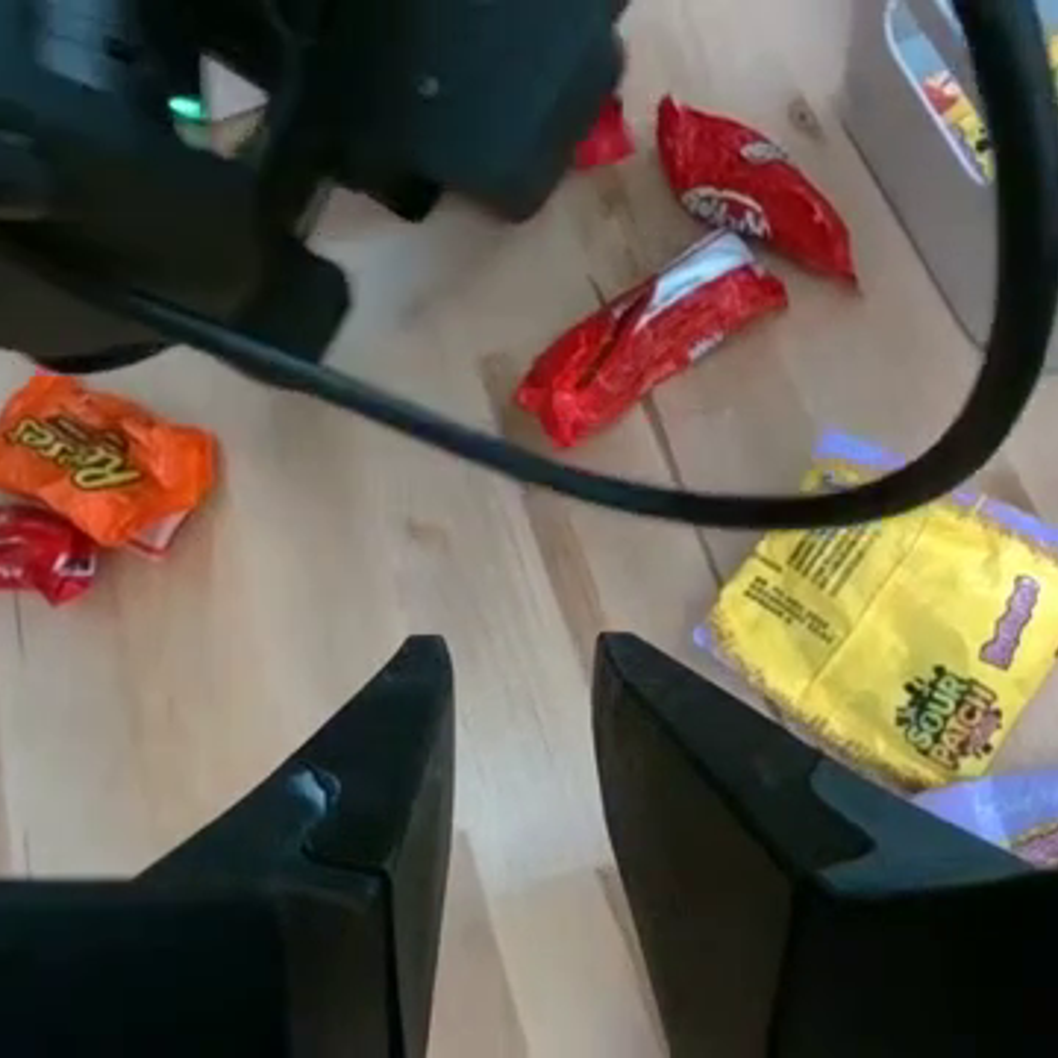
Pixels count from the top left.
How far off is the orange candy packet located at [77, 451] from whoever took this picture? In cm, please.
29.7 cm.
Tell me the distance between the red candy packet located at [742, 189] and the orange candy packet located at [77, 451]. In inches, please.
8.5 in.
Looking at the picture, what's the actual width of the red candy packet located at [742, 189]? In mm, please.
28 mm.
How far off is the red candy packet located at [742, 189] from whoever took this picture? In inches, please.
11.2 in.
